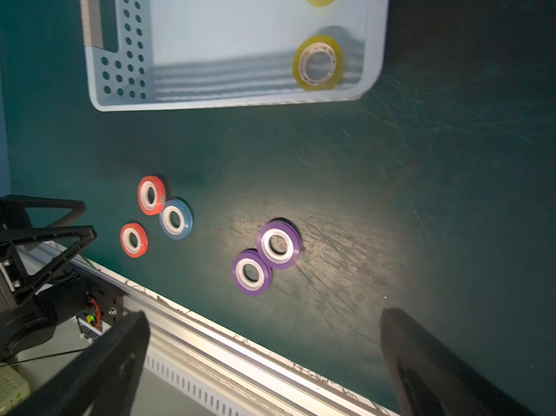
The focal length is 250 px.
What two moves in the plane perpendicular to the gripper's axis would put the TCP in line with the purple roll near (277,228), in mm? right: 21, then down: 77
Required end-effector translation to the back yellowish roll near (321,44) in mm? right: 57, then up: 99, then forward: 203
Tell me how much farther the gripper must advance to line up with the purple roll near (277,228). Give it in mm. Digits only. 179
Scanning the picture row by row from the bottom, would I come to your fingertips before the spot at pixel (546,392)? no
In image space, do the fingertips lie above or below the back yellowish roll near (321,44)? below
